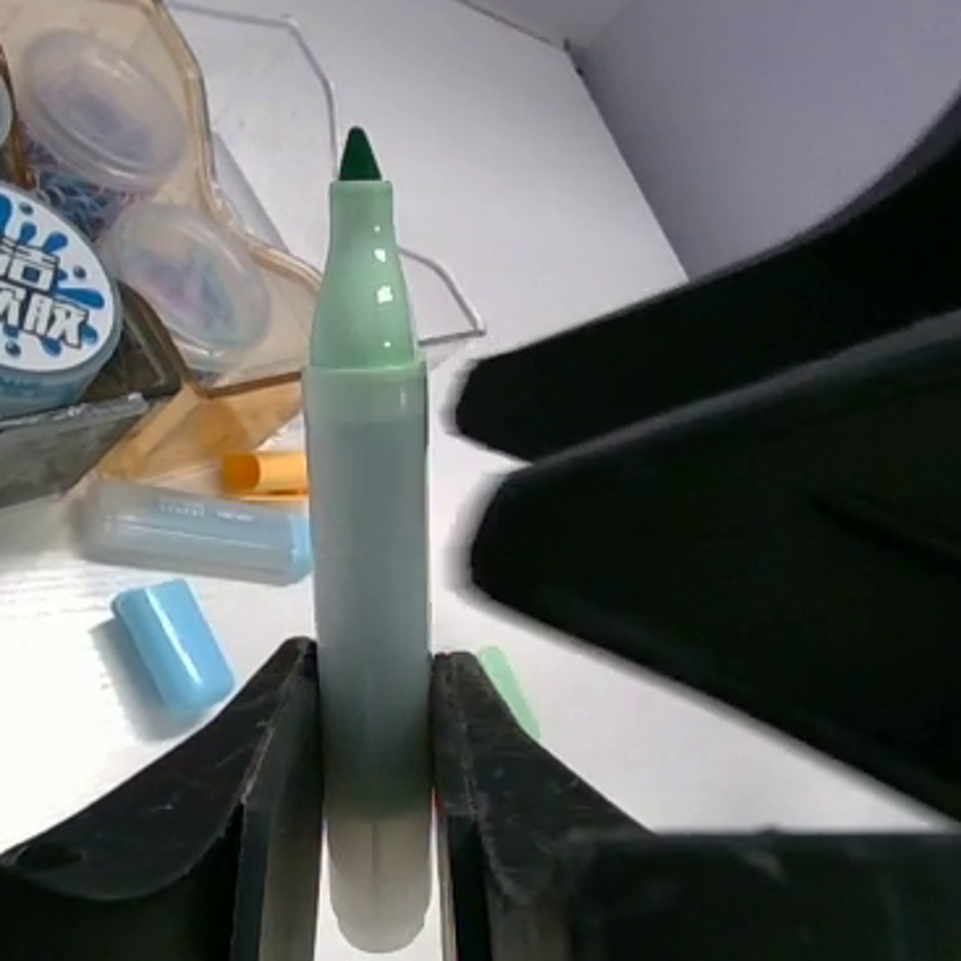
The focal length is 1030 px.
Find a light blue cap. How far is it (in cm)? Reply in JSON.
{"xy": [161, 616], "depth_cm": 31.0}
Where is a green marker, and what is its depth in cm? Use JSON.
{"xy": [365, 380], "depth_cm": 11.0}
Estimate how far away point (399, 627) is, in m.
0.119
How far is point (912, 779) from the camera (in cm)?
10.4
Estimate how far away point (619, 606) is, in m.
0.106
